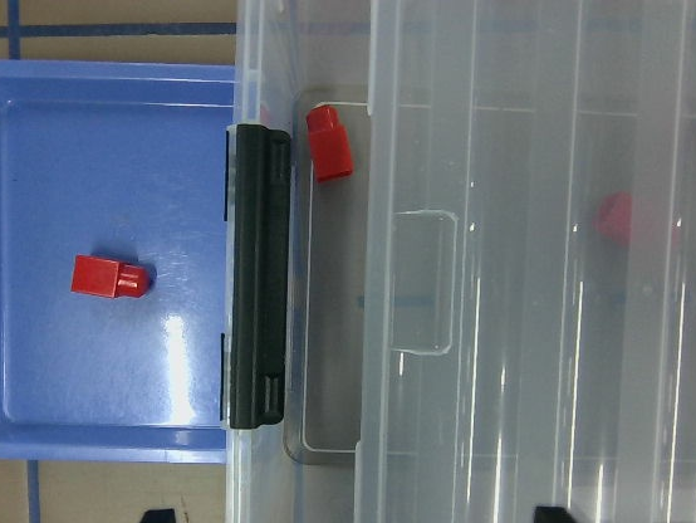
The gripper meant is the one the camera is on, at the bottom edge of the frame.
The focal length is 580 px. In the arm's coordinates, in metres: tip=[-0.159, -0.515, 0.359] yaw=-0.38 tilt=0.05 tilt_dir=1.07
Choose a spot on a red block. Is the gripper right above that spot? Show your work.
Red block: at (102, 277)
Going straight down, the gripper lands at: (325, 345)
Error right in the image ~ -0.185 m
Error up in the image ~ 0.063 m
Image right, in the arm's axes = (cos(yaw), sin(yaw)) = (cos(-0.38), sin(-0.38)) = (0.929, -0.371)
Image up, in the arm's axes = (-sin(yaw), cos(yaw)) = (0.371, 0.929)
Move = error right * image right + error up * image up = -0.185 * (0.929, -0.371) + 0.063 * (0.371, 0.929) = (-0.148, 0.127) m
New position = tip + move = (-0.159, -0.515) + (-0.148, 0.127) = (-0.307, -0.388) m
Length of the move = sqrt((-0.148)**2 + 0.127**2) = 0.195 m
Lined up (within 0.02 m)? 0.195 >= 0.02, so no
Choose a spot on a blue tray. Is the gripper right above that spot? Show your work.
Blue tray: at (86, 157)
Going straight down, the gripper lands at: (325, 345)
Error right in the image ~ -0.206 m
Error up in the image ~ 0.166 m
Image right, in the arm's axes = (cos(yaw), sin(yaw)) = (cos(-0.38), sin(-0.38)) = (0.929, -0.371)
Image up, in the arm's axes = (-sin(yaw), cos(yaw)) = (0.371, 0.929)
Move = error right * image right + error up * image up = -0.206 * (0.929, -0.371) + 0.166 * (0.371, 0.929) = (-0.130, 0.231) m
New position = tip + move = (-0.159, -0.515) + (-0.130, 0.231) = (-0.289, -0.284) m
Length of the move = sqrt((-0.130)**2 + 0.231**2) = 0.265 m
Lined up (within 0.02 m)? 0.265 >= 0.02, so no
